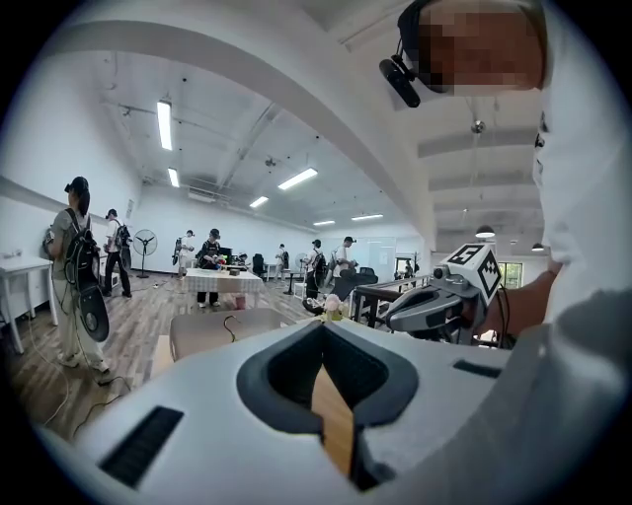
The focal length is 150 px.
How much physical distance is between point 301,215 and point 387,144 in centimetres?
509.7

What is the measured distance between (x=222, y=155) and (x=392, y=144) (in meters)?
3.785

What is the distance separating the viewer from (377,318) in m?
1.121

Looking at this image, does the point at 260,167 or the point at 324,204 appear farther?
the point at 324,204

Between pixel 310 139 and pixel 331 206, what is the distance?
3.510 m

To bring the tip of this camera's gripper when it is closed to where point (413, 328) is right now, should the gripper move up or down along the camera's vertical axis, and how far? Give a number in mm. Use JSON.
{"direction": "down", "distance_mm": 52}

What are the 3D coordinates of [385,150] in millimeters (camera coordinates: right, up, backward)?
(754, 1114, -1383)

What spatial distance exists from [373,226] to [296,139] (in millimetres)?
4373

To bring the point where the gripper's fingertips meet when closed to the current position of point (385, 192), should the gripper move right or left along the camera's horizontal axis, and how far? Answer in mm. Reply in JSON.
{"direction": "right", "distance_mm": 900}

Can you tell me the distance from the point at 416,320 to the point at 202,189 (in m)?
6.094

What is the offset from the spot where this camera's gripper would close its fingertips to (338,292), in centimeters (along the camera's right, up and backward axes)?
(37.1, -70.8, -253.0)

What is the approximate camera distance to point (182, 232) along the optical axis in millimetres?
4175

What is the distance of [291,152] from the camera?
3.232 metres

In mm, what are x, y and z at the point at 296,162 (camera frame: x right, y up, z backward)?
(-552, 2377, -3629)

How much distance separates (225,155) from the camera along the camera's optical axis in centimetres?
300.5

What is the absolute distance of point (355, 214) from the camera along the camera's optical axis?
6112 mm

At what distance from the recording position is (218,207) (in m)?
5.080

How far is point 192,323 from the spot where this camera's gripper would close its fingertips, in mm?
523

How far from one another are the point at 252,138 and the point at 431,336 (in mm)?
3737

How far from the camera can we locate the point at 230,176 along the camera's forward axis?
3954 mm

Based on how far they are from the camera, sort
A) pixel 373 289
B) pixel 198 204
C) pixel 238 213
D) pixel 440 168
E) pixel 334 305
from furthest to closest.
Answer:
pixel 238 213, pixel 198 204, pixel 440 168, pixel 373 289, pixel 334 305

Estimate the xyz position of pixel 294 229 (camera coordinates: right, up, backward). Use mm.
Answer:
(-1034, 984, -6719)

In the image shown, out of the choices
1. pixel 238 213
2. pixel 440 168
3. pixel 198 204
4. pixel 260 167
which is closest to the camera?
pixel 440 168

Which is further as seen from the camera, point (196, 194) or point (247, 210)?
point (247, 210)

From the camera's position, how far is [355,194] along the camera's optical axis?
16.851ft

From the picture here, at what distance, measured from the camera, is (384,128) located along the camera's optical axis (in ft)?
4.700

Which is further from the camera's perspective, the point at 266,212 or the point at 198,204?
the point at 266,212
